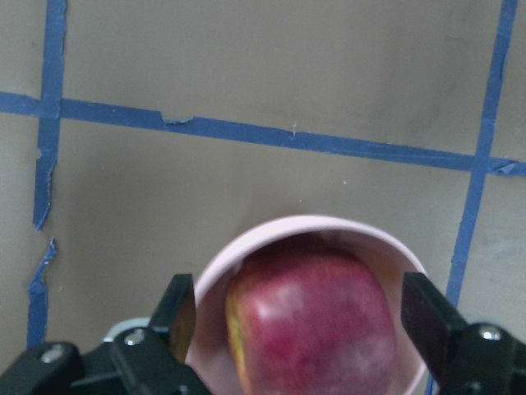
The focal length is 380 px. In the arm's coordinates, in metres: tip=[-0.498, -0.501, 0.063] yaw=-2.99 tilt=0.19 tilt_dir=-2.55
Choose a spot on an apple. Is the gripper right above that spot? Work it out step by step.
Apple: pixel (309, 321)
Going straight down, the gripper lands at: (294, 285)
Gap right in the picture ≈ 0.005 m
Gap up in the picture ≈ -0.014 m
Picture right, in the arm's axes = (cos(yaw), sin(yaw)) = (cos(-2.99), sin(-2.99)) = (-0.989, -0.151)
Picture up, in the arm's axes = (-sin(yaw), cos(yaw)) = (0.151, -0.989)
Move = gap right · picture right + gap up · picture up = 0.005 · (-0.989, -0.151) + (-0.014) · (0.151, -0.989) = (-0.007, 0.013) m
Goal = tip + move = (-0.498, -0.501) + (-0.007, 0.013) = (-0.505, -0.488) m
Distance to move = √((-0.007)² + 0.013²) = 0.015 m
Lined up (within 0.02 m)? 0.015 < 0.02, so yes
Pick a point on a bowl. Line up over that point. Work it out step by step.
Bowl: pixel (380, 251)
Going straight down, the gripper lands at: (294, 285)
Gap right in the picture ≈ 0.058 m
Gap up in the picture ≈ 0.000 m
Picture right, in the arm's axes = (cos(yaw), sin(yaw)) = (cos(-2.99), sin(-2.99)) = (-0.989, -0.151)
Picture up, in the arm's axes = (-sin(yaw), cos(yaw)) = (0.151, -0.989)
Move = gap right · picture right + gap up · picture up = 0.058 · (-0.989, -0.151) + 0.000 · (0.151, -0.989) = (-0.057, -0.009) m
Goal = tip + move = (-0.498, -0.501) + (-0.057, -0.009) = (-0.555, -0.510) m
Distance to move = √((-0.057)² + (-0.009)²) = 0.058 m
Lined up to begin with (within 0.02 m)? 0.058 ≥ 0.02, so no
